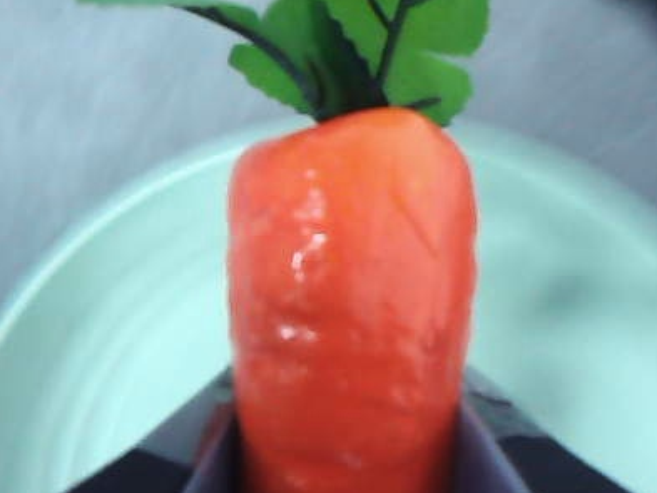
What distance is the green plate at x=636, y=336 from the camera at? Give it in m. 0.219 meters or so.
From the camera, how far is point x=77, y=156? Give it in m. I'd say 0.261 meters.
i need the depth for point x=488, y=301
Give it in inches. Estimated at 8.9 inches.
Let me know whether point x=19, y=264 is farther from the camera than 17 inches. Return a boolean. False
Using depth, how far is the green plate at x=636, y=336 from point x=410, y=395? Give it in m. It comes to 0.144 meters.
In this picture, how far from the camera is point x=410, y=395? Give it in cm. Maybe 9.9 centimeters.
